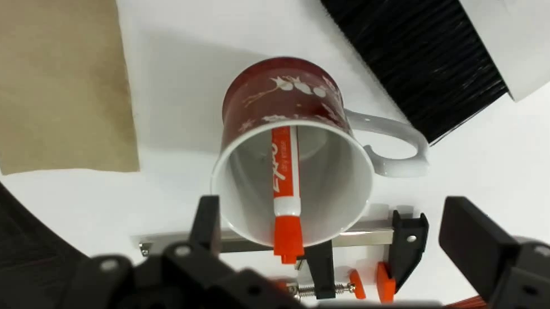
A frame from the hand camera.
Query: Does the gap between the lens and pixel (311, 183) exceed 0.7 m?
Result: No.
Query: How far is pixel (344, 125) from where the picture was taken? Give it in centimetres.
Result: Its depth is about 23.8 cm.
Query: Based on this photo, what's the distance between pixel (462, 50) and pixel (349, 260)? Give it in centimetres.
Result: approx 21.9 cm
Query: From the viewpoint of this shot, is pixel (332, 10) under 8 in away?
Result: No.
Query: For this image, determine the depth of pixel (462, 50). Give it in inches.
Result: It's about 10.6 in away.
